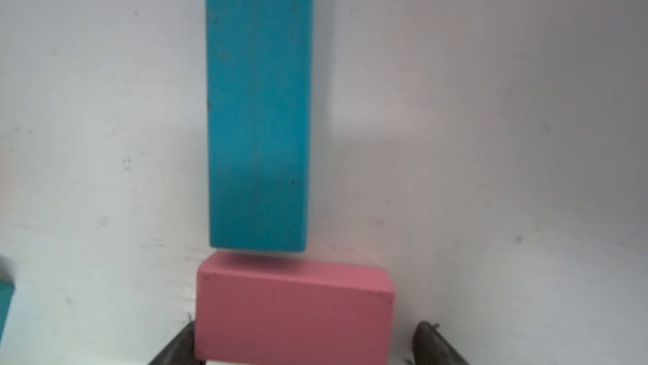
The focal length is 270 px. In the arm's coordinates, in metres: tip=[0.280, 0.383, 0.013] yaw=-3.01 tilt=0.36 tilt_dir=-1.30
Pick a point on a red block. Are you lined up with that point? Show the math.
Red block: pixel (294, 314)
Where the gripper would land: (314, 340)
Error right in the picture: about -0.006 m
Error up in the picture: about 0.019 m
Picture right, in the arm's axes = (cos(yaw), sin(yaw)) = (cos(-3.01), sin(-3.01)) = (-0.991, -0.131)
Picture up, in the arm's axes = (-sin(yaw), cos(yaw)) = (0.131, -0.991)
Move = error right * picture right + error up * picture up = -0.006 * (-0.991, -0.131) + 0.019 * (0.131, -0.991) = (0.008, -0.018) m
Goal = tip + move = (0.280, 0.383) + (0.008, -0.018) = (0.288, 0.365) m
Length of the move = sqrt(0.008^2 + (-0.018)^2) = 0.01970 m
Lined up (within 0.02 m)? 0.01970 < 0.02, so yes
